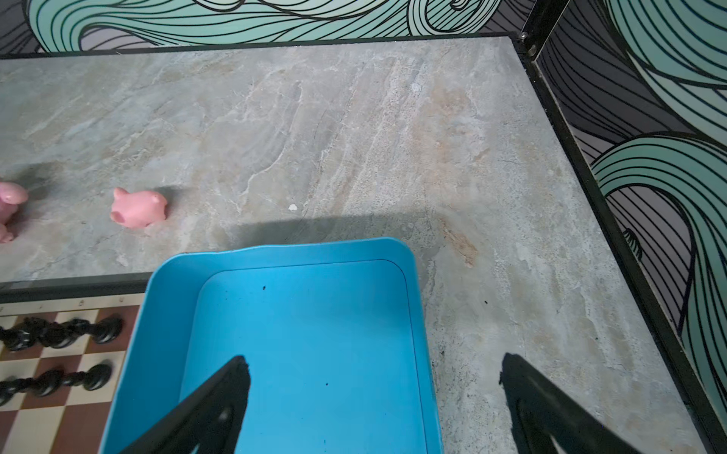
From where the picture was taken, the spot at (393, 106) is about 323 mm away.
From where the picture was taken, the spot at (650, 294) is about 244 mm away.
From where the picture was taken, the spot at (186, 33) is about 382 mm away.
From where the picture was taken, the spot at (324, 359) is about 205 mm away.
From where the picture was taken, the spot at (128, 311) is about 205 mm away.
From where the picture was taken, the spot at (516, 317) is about 222 mm away.
